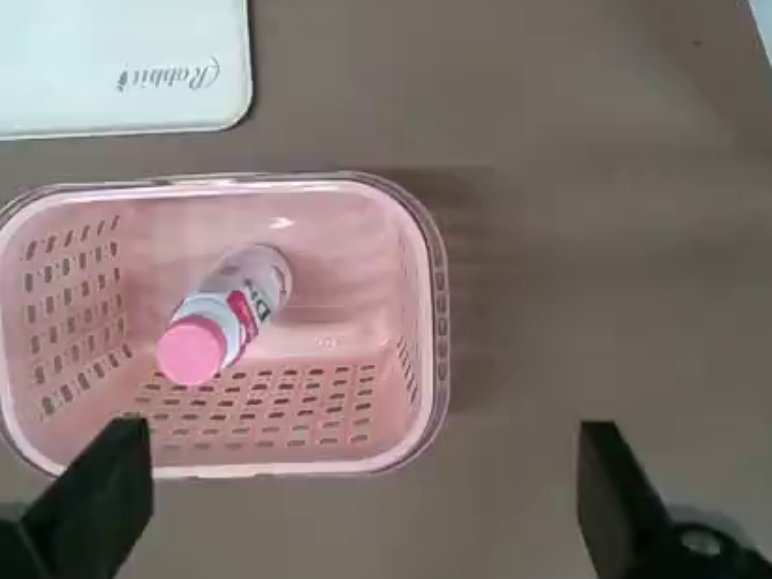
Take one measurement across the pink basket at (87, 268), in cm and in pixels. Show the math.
Actual span ≈ 20.0 cm
Edge pixels: (209, 177), (217, 476)
Apparent span = √((217 - 209)² + (476 - 177)²) = 299 px
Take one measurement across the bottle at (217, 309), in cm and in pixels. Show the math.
Actual span ≈ 4.6 cm
Edge pixels: (197, 291), (250, 339)
Apparent span = √((250 - 197)² + (339 - 291)²) = 72 px
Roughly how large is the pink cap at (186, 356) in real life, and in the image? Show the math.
Actual span ≈ 4.1 cm
Edge pixels: (167, 377), (217, 326)
Apparent span = √((217 - 167)² + (377 - 326)²) = 71 px
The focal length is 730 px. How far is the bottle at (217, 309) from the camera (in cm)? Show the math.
Depth = focal length · actual span / apparent span = 730 · 4.6 / 72 = 46.6 cm
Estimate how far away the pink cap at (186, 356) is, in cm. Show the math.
Depth = focal length · actual span / apparent span = 730 · 4.1 / 71 = 42.2 cm
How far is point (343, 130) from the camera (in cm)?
62.0
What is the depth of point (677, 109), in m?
0.618
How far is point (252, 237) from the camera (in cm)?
62.9
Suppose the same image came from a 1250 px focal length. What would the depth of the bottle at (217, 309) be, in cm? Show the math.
Depth = focal length · actual span / apparent span = 1250 · 4.6 / 72 = 79.9 cm
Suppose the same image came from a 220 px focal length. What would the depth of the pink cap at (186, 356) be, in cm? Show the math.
Depth = focal length · actual span / apparent span = 220 · 4.1 / 71 = 12.7 cm
